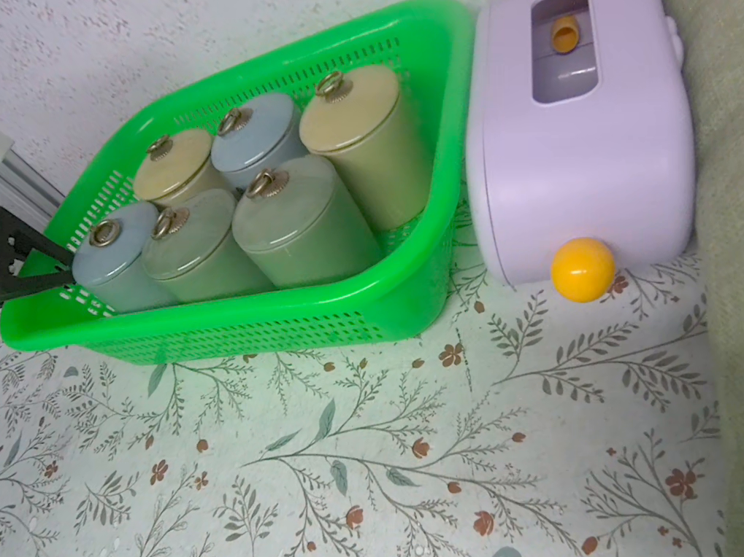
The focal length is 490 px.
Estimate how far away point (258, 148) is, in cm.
37.8
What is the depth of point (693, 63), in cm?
25.0
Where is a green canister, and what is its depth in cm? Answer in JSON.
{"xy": [194, 259], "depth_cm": 33.9}
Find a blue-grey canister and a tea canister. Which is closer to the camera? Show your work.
Blue-grey canister: at (258, 134), depth ≈ 38.2 cm
Tea canister: at (301, 232), depth ≈ 30.5 cm
Comparison: 30.5 < 38.2
Closer: tea canister
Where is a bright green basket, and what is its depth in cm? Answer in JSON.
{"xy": [389, 40], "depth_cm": 39.3}
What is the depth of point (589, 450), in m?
0.257
